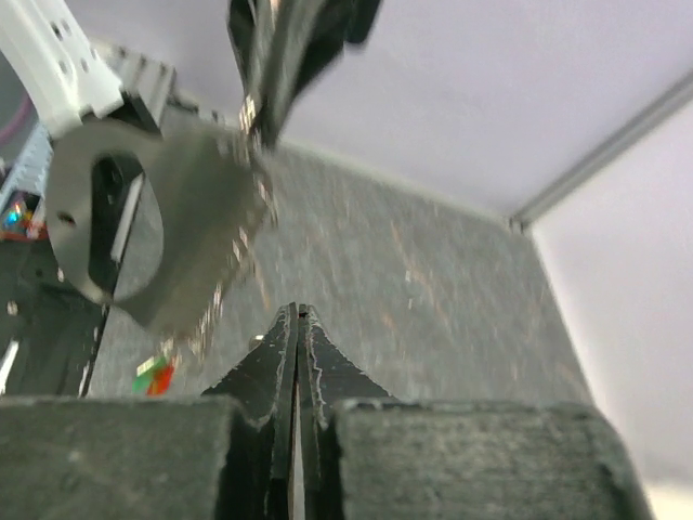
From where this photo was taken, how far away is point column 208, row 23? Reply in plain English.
Its depth is about 636 mm.
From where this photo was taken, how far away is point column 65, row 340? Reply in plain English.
Its depth is about 400 mm.
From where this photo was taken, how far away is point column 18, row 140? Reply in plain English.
Its depth is about 487 mm.
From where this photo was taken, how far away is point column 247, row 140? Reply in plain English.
Its depth is about 155 mm.
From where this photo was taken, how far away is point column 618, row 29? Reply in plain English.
Its depth is about 695 mm.
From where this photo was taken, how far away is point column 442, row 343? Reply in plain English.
Its depth is about 648 mm.
